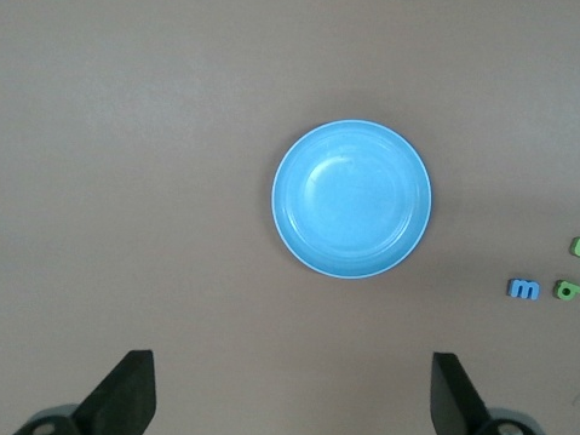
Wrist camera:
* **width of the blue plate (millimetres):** 197
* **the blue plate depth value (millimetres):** 606
